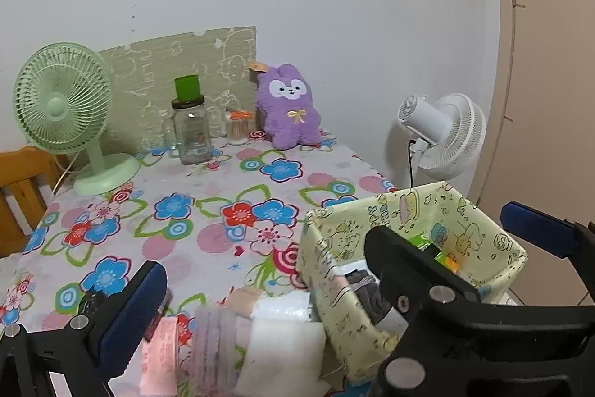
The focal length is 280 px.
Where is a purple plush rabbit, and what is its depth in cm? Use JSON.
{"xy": [288, 107], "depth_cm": 61.6}
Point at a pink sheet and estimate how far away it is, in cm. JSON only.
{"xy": [160, 361], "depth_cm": 21.5}
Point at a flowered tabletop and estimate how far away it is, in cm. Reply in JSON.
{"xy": [205, 212], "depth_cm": 43.6}
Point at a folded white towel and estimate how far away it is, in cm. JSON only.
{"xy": [282, 366], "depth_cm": 20.5}
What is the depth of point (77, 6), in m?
0.43
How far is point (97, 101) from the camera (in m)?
0.40
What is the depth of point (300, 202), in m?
0.46
